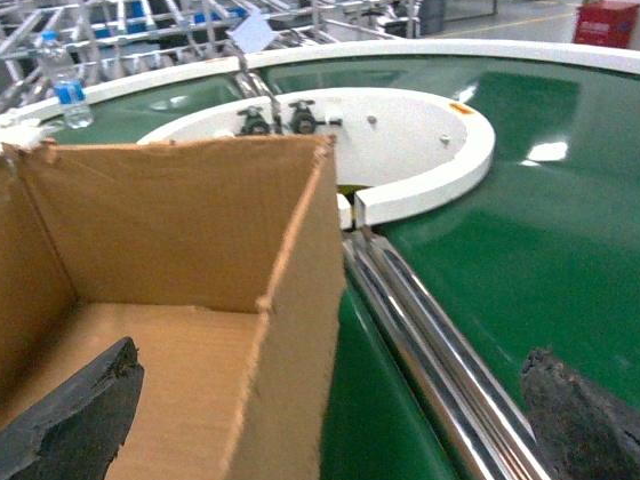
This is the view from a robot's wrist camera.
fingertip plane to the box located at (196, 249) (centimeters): 31
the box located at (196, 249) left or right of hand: left
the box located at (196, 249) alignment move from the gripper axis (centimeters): left by 10 / down by 15
